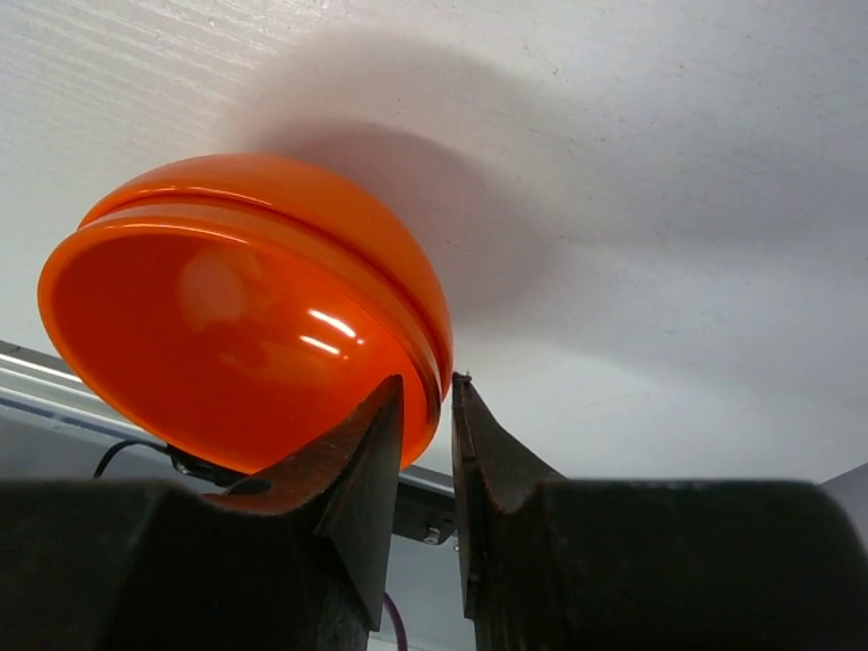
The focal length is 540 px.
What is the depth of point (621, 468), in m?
0.292
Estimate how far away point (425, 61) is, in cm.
14.5
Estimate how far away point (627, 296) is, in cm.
19.6
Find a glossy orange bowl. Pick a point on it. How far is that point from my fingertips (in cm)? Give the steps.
Where the fingertips would meet: pixel (425, 389), depth ~ 14.9 cm
Glossy orange bowl: pixel (236, 294), depth ~ 18.2 cm
Forward = object depth - fingertip depth = 18.2 - 14.9 = 3.3 cm
Right of the fingertips ~ -6.6 cm
Down from the fingertips ~ -2.8 cm
Distance = sqrt(forward**2 + right**2 + down**2) = sqrt(3.3**2 + (-6.6)**2 + (-2.8)**2) = 7.9 cm
